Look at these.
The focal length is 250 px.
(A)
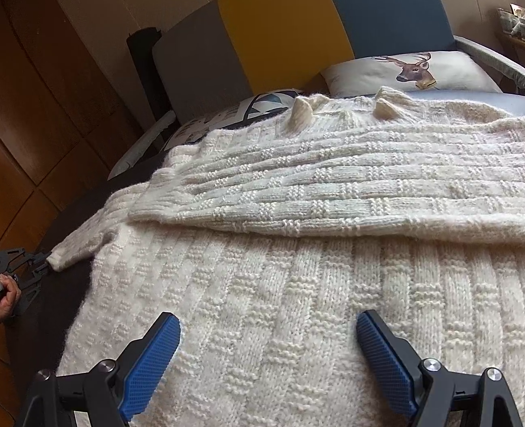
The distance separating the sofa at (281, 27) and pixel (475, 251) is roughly 32.9 inches.
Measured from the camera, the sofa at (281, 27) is 25.4 inches away.
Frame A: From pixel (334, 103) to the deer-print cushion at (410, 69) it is 16.2 inches.
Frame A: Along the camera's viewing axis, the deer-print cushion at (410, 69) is 18.3 inches out.
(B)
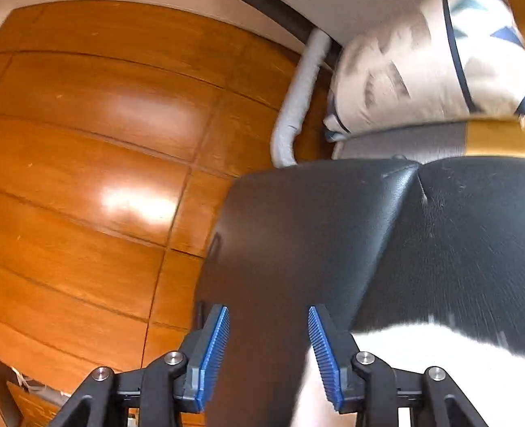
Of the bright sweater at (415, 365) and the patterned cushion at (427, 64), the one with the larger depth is the patterned cushion.
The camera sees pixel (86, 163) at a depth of 35.4 inches.
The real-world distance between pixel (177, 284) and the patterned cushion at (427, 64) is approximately 46.2 inches.
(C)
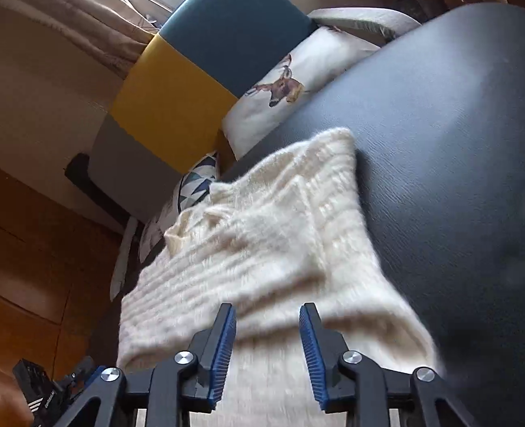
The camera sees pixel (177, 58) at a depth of 27.5 inches.
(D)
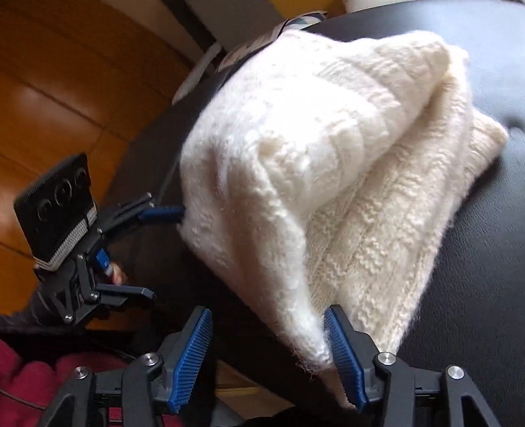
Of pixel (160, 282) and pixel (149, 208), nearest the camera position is pixel (149, 208).
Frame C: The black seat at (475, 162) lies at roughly 5.0 inches from the camera.
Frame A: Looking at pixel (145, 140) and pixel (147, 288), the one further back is pixel (145, 140).
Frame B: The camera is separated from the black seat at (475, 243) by 4.2 inches.
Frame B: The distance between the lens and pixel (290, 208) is 14.4 inches.
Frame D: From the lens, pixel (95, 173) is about 43.7 inches away.
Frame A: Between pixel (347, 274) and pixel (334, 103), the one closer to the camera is pixel (347, 274).
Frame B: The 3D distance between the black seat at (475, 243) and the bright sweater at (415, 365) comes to 3.3 inches.
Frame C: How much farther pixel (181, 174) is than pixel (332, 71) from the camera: 17.6 inches.
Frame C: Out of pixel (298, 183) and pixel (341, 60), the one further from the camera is pixel (341, 60).
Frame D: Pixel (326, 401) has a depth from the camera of 5.4 inches.
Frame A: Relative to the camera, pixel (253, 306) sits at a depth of 4.9 inches.
